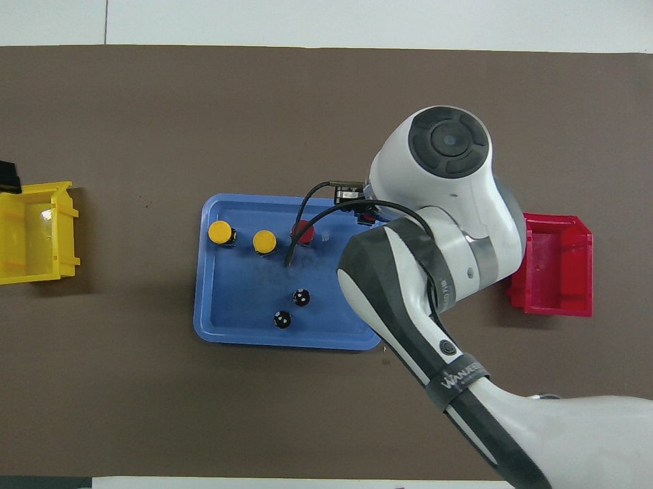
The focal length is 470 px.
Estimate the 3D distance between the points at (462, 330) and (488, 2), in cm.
64.0
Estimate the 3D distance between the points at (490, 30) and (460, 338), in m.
0.598
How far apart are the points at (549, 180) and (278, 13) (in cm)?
61.3
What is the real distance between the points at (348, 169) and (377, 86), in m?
0.171
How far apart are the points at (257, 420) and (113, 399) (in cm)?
25.5
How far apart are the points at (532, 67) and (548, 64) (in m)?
0.032
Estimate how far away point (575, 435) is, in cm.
32.4
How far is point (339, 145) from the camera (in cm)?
88.1
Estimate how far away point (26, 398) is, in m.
0.818
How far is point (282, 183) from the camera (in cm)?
87.4
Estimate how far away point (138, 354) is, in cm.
83.8
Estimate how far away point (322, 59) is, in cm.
89.1
